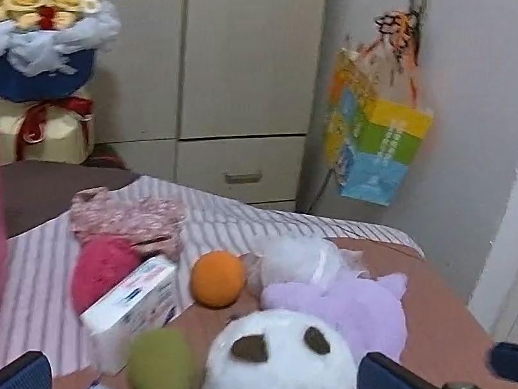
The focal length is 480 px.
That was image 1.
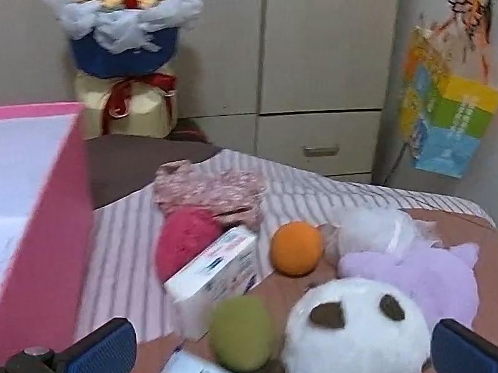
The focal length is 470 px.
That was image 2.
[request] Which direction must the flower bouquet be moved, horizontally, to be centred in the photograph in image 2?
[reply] right
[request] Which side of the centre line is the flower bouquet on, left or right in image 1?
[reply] left
